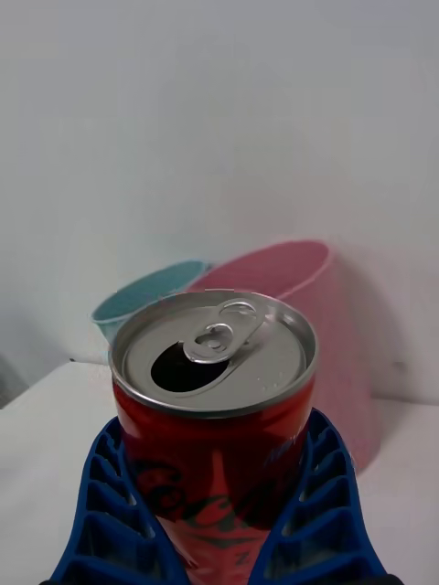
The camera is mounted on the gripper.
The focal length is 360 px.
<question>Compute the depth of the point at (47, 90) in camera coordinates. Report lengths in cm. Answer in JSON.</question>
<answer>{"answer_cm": 50.9}</answer>
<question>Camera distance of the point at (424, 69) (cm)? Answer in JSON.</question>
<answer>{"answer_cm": 26.3}</answer>
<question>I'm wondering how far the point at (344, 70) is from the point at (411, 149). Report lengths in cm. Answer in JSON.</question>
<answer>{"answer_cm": 8.5}</answer>
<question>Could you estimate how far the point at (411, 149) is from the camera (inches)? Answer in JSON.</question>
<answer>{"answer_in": 11.5}</answer>
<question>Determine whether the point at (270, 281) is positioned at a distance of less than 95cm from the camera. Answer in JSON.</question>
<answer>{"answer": true}</answer>
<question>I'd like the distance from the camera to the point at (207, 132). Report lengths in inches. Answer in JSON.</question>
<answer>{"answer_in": 15.6}</answer>
